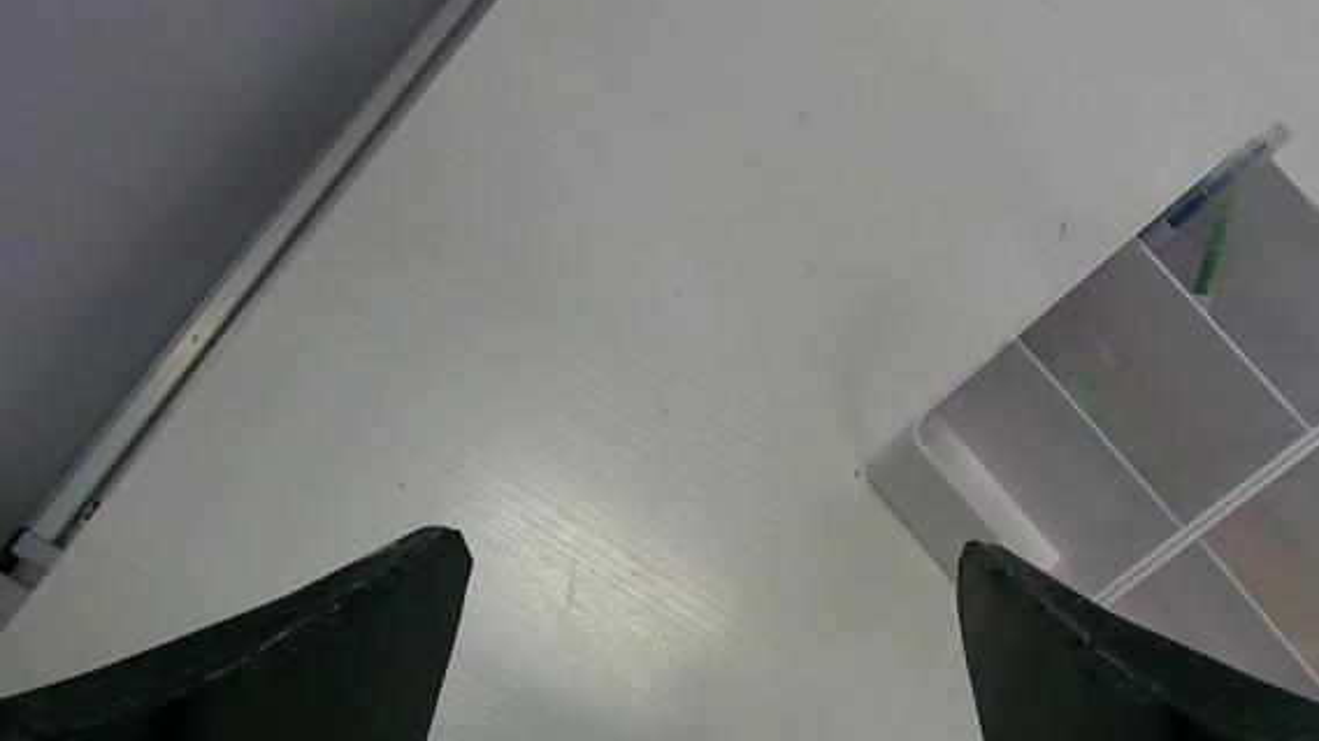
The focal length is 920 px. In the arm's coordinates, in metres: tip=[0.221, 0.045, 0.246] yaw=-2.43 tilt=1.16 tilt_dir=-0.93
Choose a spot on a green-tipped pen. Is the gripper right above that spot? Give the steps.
Green-tipped pen: pixel (1220, 226)
Where the gripper would land: (635, 648)
Offset right in the picture ≈ 0.204 m
Offset up in the picture ≈ 0.150 m
Picture right, in the arm's axes = (cos(yaw), sin(yaw)) = (cos(-2.43), sin(-2.43)) = (-0.757, -0.653)
Picture up, in the arm's axes = (-sin(yaw), cos(yaw)) = (0.653, -0.757)
Move = offset right * picture right + offset up * picture up = 0.204 * (-0.757, -0.653) + 0.150 * (0.653, -0.757) = (-0.056, -0.247) m
New position = tip + move = (0.221, 0.045) + (-0.056, -0.247) = (0.165, -0.202) m
Distance to move = sqrt((-0.056)^2 + (-0.247)^2) = 0.253 m
Lined up (within 0.02 m)? 0.253 >= 0.02, so no
